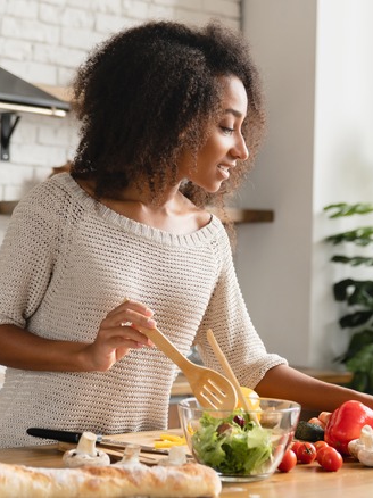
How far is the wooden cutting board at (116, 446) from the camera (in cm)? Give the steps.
Opposite edges: (59, 447), (186, 448)
Physical size ≈ 20.8 cm
Size in the image = sqrt((186 - 59)^2 + (448 - 447)^2) = 127 px
Focal length ≈ 1080 px
Distance = focal length * physical size / size in the image = 1080 * 20.8 / 127 = 176.9 cm
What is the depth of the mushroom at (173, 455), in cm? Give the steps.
Opposite edges: (160, 462), (188, 462)
Physical size ≈ 3.8 cm
Size in the image = 188 - 160 = 28 px
Distance = focal length * physical size / size in the image = 1080 * 3.8 / 28 = 146.6 cm
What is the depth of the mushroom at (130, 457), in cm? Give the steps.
Opposite edges: (115, 464), (142, 464)
Physical size ≈ 3.7 cm
Size in the image = 142 - 115 = 27 px
Distance = focal length * physical size / size in the image = 1080 * 3.7 / 27 = 148.0 cm
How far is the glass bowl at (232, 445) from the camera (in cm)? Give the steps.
Opposite edges: (178, 415), (300, 415)
Physical size ≈ 16.6 cm
Size in the image = 300 - 178 = 122 px
Distance = focal length * physical size / size in the image = 1080 * 16.6 / 122 = 147.0 cm
